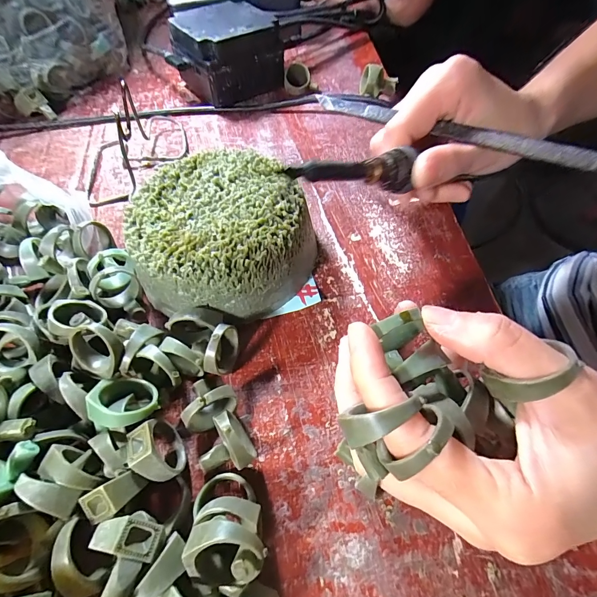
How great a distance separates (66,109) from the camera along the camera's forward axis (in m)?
0.343

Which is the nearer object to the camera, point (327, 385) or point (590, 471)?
point (590, 471)

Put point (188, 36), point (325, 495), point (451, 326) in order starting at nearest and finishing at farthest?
point (451, 326) < point (325, 495) < point (188, 36)

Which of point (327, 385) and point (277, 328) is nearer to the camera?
point (327, 385)

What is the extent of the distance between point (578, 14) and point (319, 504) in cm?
74.8

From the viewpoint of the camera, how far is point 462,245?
0.732 ft

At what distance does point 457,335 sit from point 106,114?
0.369 meters

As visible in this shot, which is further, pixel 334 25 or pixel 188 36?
pixel 334 25

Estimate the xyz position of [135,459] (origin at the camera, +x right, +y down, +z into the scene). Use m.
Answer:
(-0.066, 0.066, 0.138)

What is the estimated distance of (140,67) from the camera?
38.1 cm

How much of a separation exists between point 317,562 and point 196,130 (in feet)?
1.069

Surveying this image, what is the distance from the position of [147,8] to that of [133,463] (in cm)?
55.1

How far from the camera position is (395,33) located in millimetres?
418

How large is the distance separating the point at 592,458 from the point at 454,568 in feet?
0.238

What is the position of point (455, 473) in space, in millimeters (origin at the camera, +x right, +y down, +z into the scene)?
(47, 52, 100)

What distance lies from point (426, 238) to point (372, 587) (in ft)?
0.625

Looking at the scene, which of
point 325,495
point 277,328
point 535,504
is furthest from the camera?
point 277,328

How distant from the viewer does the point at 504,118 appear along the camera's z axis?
0.198m

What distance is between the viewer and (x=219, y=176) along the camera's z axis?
205 millimetres

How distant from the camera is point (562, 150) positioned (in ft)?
0.560

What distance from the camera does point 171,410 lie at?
176mm

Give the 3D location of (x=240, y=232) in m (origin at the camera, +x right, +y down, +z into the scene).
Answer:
(-0.030, -0.033, 0.180)

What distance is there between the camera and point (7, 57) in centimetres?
30.7
